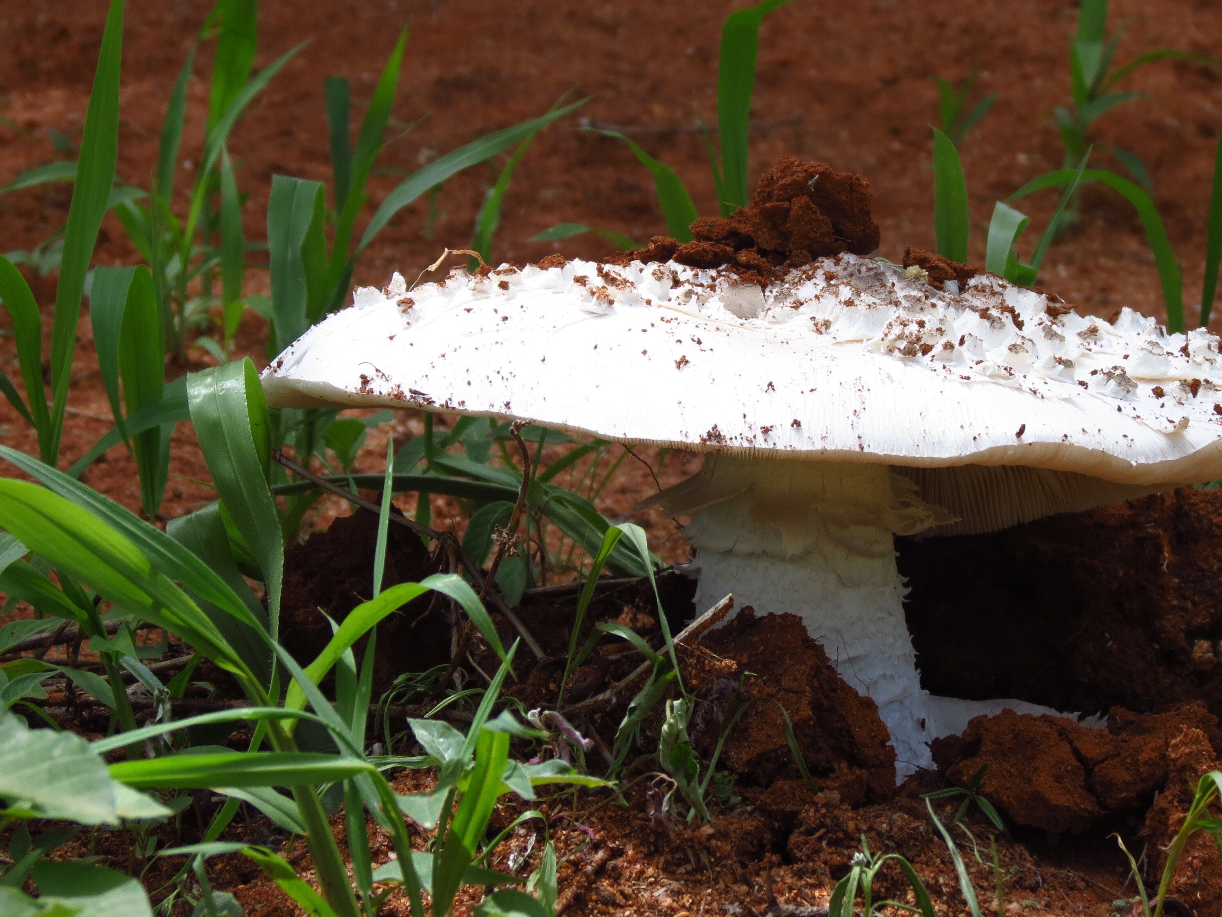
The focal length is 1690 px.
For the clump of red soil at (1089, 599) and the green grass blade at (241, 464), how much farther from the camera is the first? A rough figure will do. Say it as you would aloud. seven centimetres
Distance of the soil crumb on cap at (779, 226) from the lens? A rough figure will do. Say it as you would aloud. thirty-two centimetres
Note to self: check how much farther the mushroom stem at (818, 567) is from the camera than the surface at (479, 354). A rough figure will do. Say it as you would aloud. five centimetres
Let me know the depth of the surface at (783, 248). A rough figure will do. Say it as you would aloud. thirty-two centimetres
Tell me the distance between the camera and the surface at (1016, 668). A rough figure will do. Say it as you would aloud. thirty-six centimetres
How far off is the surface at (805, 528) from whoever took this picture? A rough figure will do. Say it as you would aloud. thirty-one centimetres
